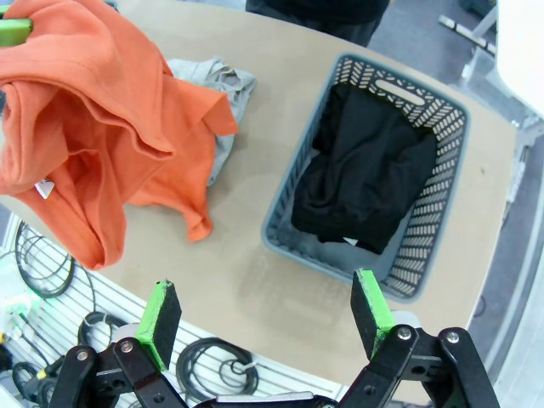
Tell me which of the spot at (x=478, y=32) and the spot at (x=220, y=287) is more distant from the lens. the spot at (x=478, y=32)
Estimate how far from the lens the spot at (x=371, y=171) is. Answer in inches. approx. 15.3 in
Which lies at the greater depth: the spot at (x=330, y=246) or the spot at (x=263, y=237)? the spot at (x=330, y=246)
need distance the spot at (x=330, y=246) to the spot at (x=301, y=22)
Answer in inches. approx. 22.4 in
